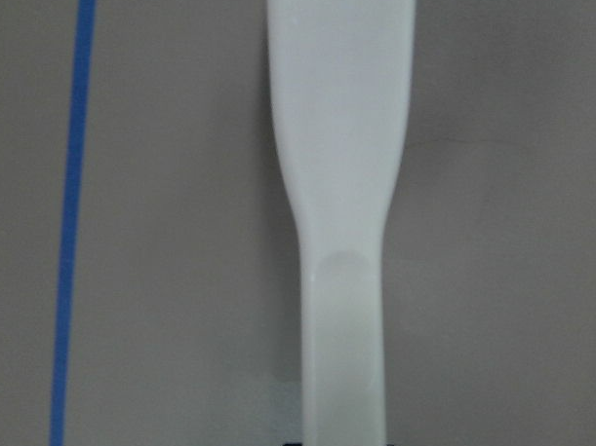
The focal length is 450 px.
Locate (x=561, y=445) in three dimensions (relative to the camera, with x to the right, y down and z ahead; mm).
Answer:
(161, 136, 273)

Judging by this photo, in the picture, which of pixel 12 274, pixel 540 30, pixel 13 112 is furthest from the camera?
pixel 12 274

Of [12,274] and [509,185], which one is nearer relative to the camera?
[509,185]

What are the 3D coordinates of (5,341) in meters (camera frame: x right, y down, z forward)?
(-0.195, 0.079, 0.301)

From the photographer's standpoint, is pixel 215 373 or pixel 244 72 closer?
pixel 244 72

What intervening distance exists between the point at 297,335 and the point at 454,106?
0.522 ft

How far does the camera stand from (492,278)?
0.255 metres

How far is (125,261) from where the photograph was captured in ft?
0.912

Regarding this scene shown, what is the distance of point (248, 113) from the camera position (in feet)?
0.820

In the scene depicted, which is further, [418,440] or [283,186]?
[418,440]

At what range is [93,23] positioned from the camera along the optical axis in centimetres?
24.9

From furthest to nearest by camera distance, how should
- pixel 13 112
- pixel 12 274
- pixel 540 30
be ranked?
1. pixel 12 274
2. pixel 13 112
3. pixel 540 30

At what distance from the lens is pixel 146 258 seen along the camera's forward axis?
27.6cm

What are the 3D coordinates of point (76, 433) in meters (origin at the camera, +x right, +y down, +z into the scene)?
(-0.153, 0.146, 0.310)

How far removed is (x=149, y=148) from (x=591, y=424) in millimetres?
309

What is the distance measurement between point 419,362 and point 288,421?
9.3 cm

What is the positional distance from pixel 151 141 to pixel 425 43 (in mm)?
159

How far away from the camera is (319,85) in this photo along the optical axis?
0.179 m

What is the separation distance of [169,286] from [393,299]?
0.136 metres

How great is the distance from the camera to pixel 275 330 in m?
0.277

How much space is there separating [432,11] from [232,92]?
11.2cm

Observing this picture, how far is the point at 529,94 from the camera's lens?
0.232 metres

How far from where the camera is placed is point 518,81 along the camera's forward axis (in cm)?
23.1
